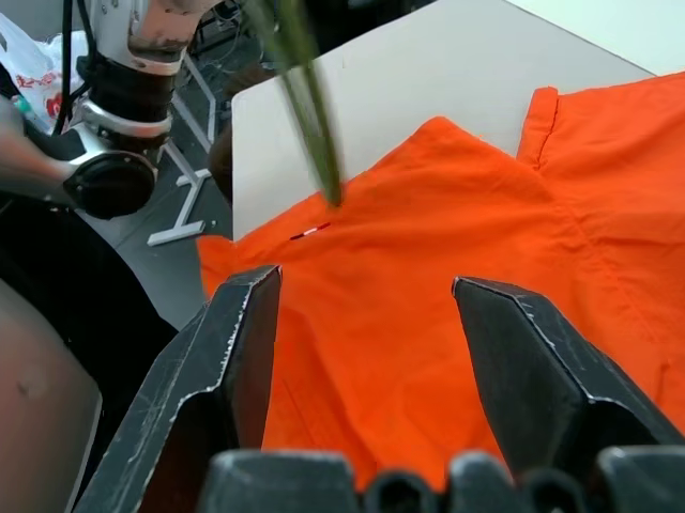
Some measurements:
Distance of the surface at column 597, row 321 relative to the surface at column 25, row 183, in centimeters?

Close to 40.6cm.

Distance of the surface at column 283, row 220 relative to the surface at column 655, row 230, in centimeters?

Close to 26.7cm.

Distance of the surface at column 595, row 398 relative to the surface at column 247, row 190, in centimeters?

Close to 41.9cm.

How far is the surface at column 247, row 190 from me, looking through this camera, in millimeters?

About 446mm from the camera.

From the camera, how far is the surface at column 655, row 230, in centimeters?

That's 23.2cm.

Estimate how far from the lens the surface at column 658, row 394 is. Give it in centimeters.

That's 19.1cm.

